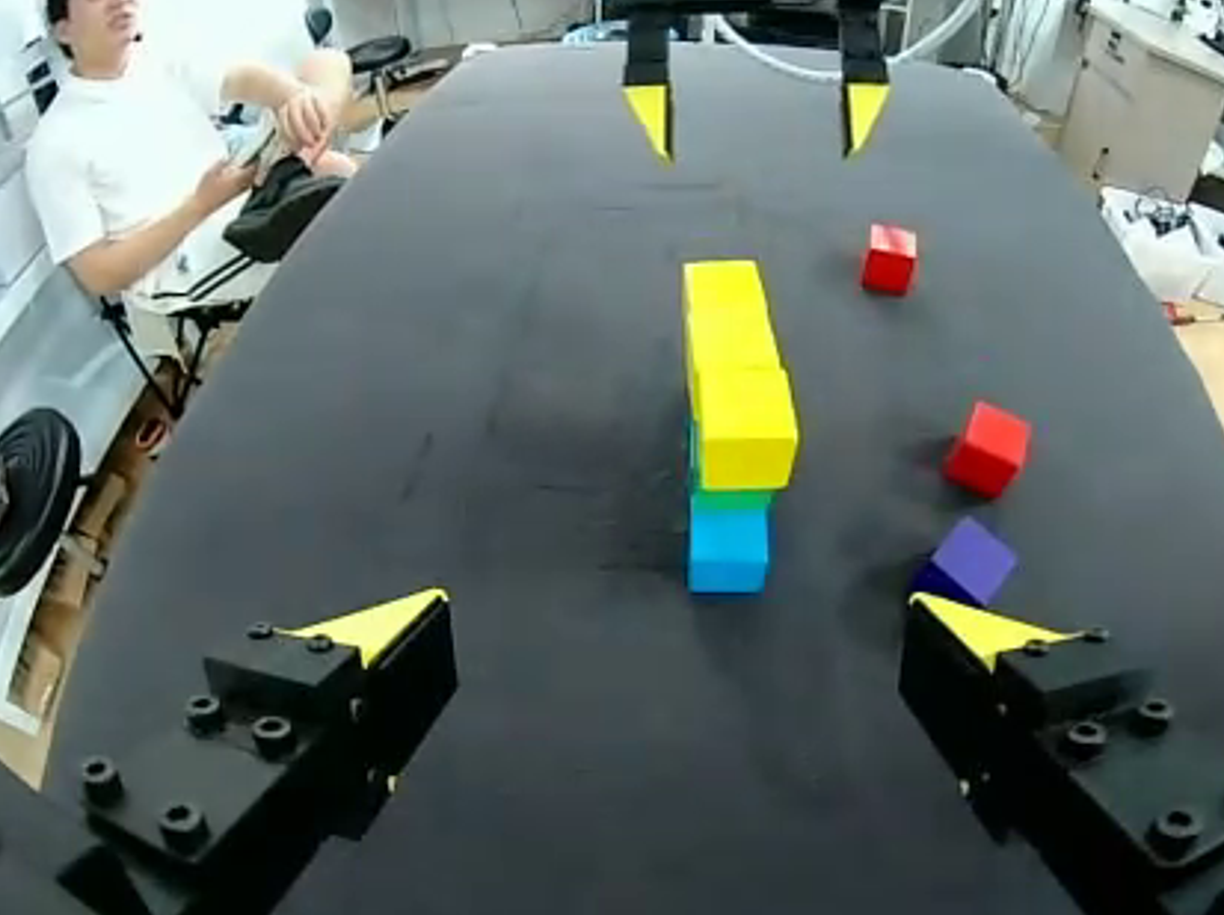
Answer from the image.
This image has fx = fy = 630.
Q: What's the minimum gripper opening that fits around the blue cube at x=727, y=555? Tell me briefly.
A: Approximately 0.031 m.
Q: Grasp planning: width of the centred yellow cube at x=742, y=407? Tell me briefly.
A: Roughly 0.032 m.
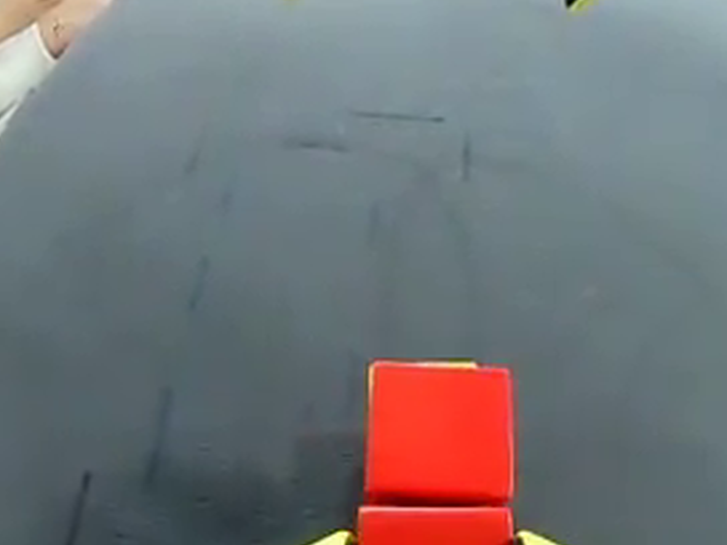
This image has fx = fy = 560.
Q: What's the minimum gripper opening that fits around the red cube at x=439, y=436? Tell me briefly.
A: Approximately 0.030 m.
